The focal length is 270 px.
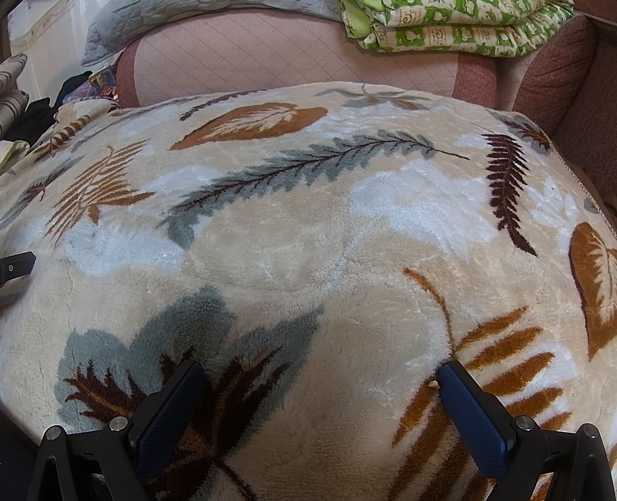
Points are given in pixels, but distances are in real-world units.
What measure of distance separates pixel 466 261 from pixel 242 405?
0.131 m

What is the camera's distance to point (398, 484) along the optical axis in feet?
0.215

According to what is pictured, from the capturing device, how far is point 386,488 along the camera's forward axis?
2.56 inches

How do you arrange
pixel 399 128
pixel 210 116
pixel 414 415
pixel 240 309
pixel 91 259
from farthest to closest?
pixel 210 116, pixel 399 128, pixel 91 259, pixel 240 309, pixel 414 415

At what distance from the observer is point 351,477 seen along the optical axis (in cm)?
6.9

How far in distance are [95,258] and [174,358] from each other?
100 mm

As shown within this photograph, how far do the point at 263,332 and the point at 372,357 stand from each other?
0.046 meters

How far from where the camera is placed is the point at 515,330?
106 mm

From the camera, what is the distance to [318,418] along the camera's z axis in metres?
0.084

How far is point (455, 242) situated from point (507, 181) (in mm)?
133

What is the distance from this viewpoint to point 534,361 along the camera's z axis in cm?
9.4

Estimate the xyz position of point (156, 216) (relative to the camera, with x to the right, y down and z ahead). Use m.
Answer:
(-0.102, -0.026, 0.164)

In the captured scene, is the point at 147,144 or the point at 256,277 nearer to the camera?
the point at 256,277

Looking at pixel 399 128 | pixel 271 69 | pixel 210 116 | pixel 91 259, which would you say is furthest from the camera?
pixel 271 69

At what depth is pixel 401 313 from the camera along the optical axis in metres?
0.105

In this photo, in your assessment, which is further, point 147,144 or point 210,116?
point 210,116

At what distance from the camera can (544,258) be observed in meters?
0.140

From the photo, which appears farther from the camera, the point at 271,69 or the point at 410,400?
the point at 271,69

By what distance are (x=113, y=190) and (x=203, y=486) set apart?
0.228 meters

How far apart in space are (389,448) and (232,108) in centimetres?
35.5

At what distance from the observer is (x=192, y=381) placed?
9.0 cm

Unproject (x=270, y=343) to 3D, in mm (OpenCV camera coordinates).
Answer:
(-16, 38, 108)

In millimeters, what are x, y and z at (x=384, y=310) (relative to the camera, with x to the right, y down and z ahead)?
(31, 24, 106)
